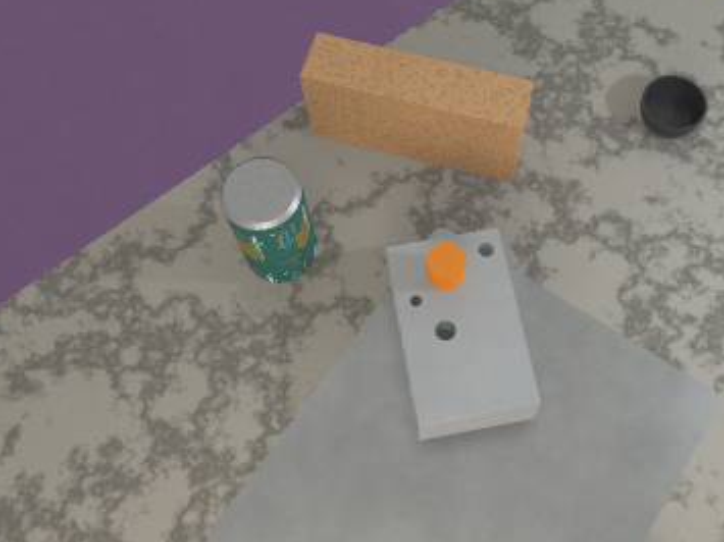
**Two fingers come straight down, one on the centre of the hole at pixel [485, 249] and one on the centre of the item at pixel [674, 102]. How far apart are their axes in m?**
0.250

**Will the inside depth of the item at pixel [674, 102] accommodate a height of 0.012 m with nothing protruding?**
Yes

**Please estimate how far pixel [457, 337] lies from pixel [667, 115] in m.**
0.329

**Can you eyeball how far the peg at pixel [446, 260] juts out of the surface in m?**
0.027

